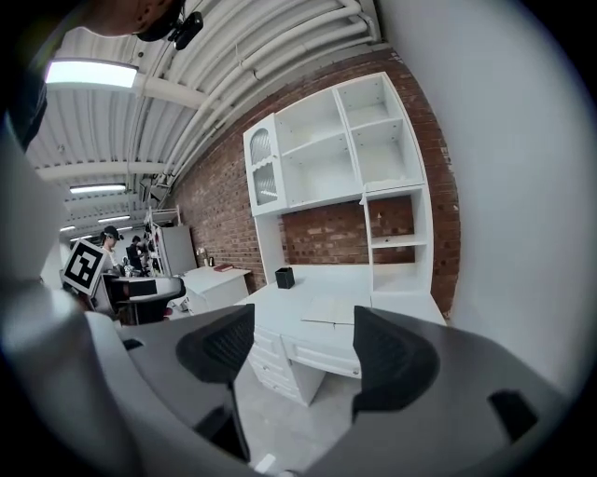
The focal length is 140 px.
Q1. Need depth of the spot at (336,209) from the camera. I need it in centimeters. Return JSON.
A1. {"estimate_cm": 98.8}

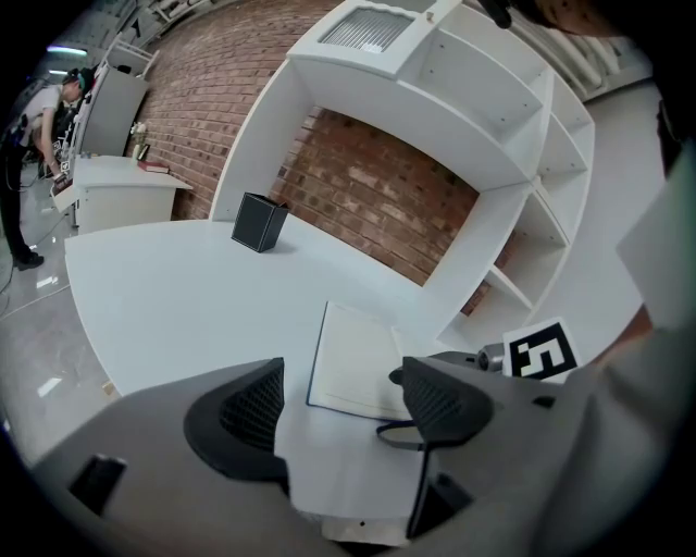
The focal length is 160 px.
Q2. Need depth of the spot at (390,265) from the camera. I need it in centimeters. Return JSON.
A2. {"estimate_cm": 67.1}

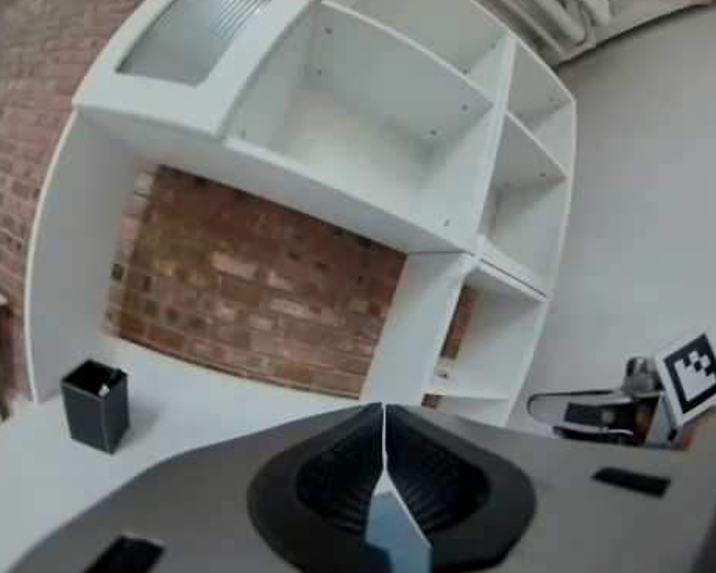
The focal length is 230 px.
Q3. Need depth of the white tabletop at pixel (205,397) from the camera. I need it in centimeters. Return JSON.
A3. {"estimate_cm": 50.6}

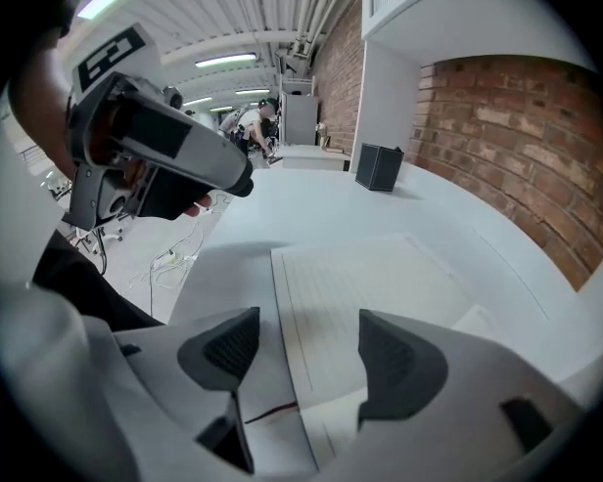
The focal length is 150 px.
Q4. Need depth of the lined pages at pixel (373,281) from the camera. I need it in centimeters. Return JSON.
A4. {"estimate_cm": 14.2}

